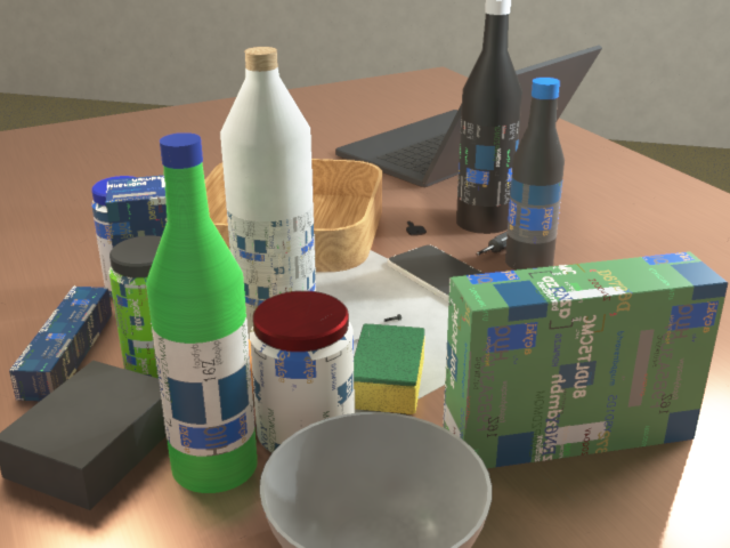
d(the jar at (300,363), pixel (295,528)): 13.0 cm
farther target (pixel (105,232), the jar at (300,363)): pixel (105,232)
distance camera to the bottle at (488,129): 112.8 cm
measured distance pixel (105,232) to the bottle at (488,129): 49.1 cm
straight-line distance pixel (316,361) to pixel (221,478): 12.9 cm
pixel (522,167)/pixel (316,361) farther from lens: pixel (522,167)
